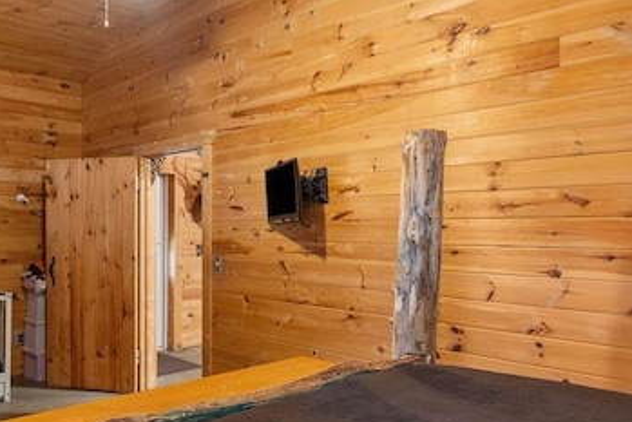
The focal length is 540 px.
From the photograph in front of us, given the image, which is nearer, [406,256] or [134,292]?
[406,256]

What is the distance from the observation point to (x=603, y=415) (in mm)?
1558

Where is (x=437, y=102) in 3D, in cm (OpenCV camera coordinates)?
(61, -55, 287)

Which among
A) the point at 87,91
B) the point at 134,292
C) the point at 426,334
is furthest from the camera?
the point at 87,91

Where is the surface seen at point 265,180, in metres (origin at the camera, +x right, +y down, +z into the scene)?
(-0.35, -0.20, 3.66)

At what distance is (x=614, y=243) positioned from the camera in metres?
2.30

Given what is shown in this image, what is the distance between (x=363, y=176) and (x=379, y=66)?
2.04ft

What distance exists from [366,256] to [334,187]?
0.48m

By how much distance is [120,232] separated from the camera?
457 cm

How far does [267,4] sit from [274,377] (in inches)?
99.6

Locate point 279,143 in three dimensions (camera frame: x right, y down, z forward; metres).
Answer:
(-0.25, -0.44, 3.62)

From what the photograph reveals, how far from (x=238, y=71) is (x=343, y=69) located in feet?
3.15

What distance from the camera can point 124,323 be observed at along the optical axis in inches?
176

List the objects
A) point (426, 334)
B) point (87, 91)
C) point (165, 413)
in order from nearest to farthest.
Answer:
point (165, 413) → point (426, 334) → point (87, 91)

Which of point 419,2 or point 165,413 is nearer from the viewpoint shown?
point 165,413

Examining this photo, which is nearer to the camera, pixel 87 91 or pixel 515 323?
pixel 515 323

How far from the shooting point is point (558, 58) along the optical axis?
2482mm

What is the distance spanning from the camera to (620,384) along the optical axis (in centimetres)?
225

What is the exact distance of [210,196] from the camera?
409cm

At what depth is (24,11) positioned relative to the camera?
14.1 feet

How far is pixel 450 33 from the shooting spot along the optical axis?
2841 millimetres

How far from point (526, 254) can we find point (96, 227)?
3.62 m

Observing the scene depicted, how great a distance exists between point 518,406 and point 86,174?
13.9 ft
